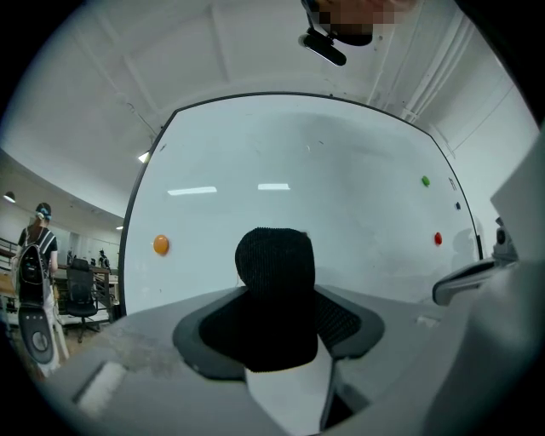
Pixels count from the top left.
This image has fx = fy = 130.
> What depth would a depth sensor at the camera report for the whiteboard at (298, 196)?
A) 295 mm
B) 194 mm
B)
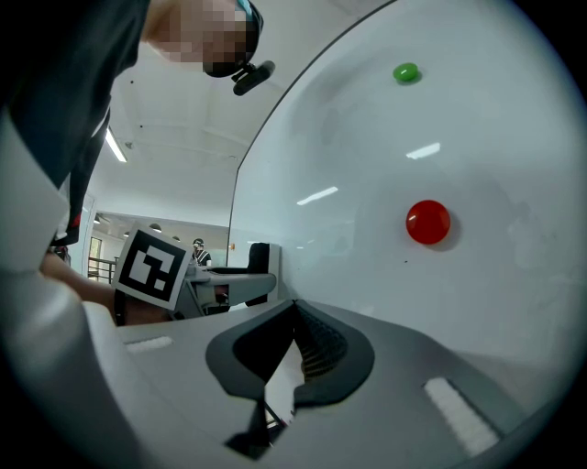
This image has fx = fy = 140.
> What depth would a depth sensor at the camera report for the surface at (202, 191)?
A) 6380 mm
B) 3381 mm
B)
